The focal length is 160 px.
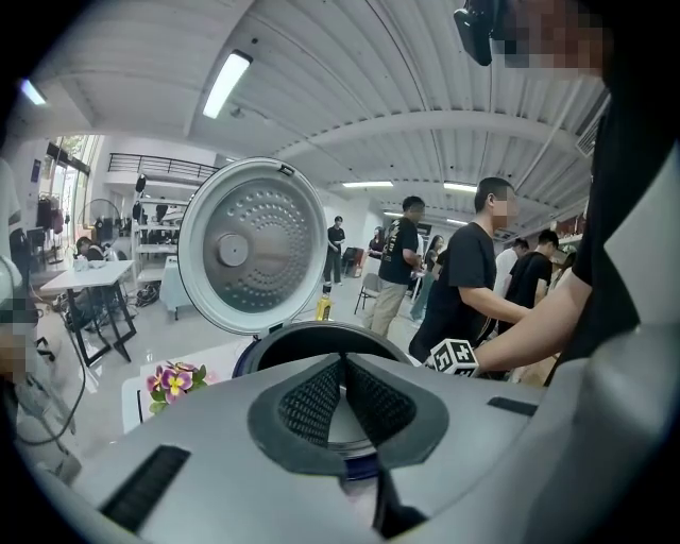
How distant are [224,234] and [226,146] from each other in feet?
12.553

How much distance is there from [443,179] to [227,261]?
3.855 meters

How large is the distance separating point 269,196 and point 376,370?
0.251 metres

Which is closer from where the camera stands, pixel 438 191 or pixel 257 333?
pixel 257 333

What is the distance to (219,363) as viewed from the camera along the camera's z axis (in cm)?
36.5

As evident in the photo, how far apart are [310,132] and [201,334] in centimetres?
325.3

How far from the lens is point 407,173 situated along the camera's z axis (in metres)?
2.946

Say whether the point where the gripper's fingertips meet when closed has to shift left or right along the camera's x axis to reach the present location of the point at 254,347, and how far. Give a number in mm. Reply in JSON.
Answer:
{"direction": "left", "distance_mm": 128}

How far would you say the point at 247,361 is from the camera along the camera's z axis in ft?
0.589

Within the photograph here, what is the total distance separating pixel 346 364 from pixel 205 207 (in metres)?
0.206

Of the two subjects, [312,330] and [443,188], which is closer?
[312,330]

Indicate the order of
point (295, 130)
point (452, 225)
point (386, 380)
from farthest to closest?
point (452, 225) → point (295, 130) → point (386, 380)

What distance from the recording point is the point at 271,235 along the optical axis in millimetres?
239

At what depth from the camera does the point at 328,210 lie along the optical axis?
450.3 cm

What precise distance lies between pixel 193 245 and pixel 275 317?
0.176 meters

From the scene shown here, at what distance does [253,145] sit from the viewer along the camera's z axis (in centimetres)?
255.0

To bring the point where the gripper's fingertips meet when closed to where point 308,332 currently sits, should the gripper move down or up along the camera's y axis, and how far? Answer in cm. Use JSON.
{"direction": "down", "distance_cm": 5.6}

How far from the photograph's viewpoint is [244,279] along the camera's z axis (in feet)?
0.705

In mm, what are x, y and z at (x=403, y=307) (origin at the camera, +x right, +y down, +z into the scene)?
(1383, 703, 3241)

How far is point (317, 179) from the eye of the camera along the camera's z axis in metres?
4.038

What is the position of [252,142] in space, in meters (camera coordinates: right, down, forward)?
(-1.723, -2.655, 2.470)

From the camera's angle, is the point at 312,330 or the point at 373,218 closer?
the point at 312,330

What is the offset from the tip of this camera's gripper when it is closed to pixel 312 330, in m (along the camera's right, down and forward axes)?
(-0.056, 0.055, 0.186)

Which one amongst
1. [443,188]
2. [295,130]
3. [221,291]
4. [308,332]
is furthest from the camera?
[443,188]

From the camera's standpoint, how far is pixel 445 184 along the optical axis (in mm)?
2277

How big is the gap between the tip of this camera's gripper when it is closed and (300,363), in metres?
0.036

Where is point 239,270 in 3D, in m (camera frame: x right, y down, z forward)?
(-0.138, -0.006, 0.205)
